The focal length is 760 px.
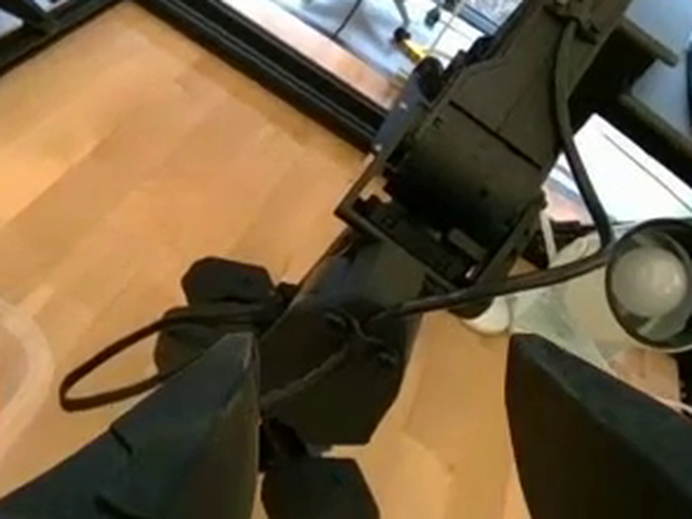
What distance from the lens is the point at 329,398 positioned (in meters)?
0.342

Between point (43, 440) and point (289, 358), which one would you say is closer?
point (289, 358)

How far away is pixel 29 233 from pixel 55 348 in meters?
0.096

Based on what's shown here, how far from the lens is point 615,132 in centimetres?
120.5

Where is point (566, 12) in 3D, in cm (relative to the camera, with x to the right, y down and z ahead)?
(11.0, -12.4, 38.5)

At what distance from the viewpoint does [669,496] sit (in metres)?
0.068

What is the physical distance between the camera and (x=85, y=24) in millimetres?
713

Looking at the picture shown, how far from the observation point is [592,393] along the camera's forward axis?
0.287 ft

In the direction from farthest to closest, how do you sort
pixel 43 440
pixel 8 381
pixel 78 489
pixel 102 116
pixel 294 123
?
pixel 294 123 → pixel 102 116 → pixel 43 440 → pixel 8 381 → pixel 78 489

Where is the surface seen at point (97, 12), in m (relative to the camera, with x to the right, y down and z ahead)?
(-0.247, -0.244, 0.732)

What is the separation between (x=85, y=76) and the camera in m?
0.665

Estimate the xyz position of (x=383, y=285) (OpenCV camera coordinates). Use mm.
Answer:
(16, 12, 349)

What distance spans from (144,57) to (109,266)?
10.79 inches

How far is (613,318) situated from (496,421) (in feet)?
0.442

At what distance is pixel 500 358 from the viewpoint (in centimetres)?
71.3

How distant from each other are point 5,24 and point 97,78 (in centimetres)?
9.5

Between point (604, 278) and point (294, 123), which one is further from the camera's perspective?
point (294, 123)

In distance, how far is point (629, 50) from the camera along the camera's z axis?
1.092 m

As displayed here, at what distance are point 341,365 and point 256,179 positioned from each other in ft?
1.281

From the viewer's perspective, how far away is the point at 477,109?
0.372 metres

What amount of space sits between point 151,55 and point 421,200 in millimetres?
459

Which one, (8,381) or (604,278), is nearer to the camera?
(8,381)

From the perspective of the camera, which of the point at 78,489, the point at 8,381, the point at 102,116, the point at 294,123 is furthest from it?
the point at 294,123
